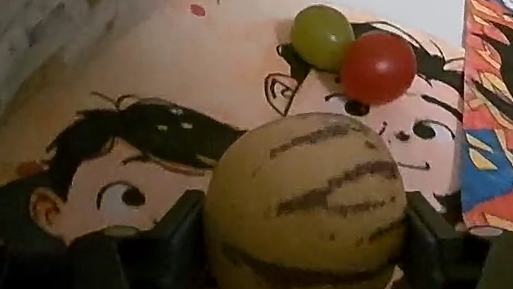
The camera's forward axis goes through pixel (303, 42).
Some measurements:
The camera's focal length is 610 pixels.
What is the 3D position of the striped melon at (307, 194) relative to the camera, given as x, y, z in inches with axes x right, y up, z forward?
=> (0.0, -1.1, 4.8)
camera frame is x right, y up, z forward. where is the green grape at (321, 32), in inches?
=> (0.3, 0.4, 9.4)
